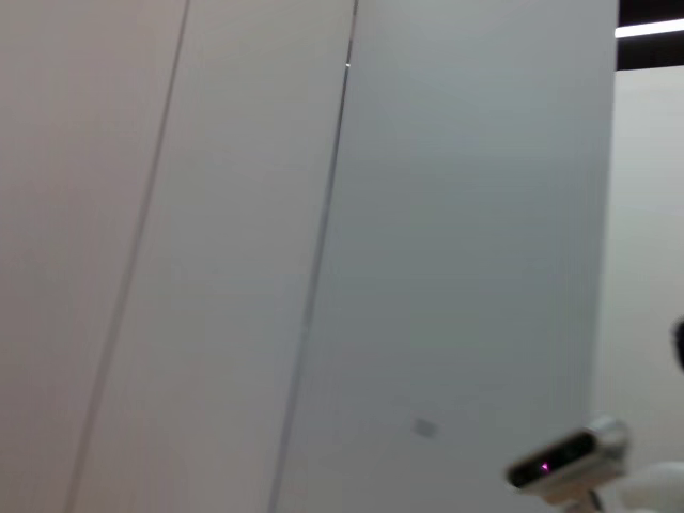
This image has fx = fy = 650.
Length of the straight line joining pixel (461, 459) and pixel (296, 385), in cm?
24.8cm
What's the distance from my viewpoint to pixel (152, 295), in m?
0.626m
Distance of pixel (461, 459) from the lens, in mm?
849mm
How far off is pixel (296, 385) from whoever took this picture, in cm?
93.7cm
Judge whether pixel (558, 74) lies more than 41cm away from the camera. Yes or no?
Yes
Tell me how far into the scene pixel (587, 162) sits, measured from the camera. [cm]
89.3cm
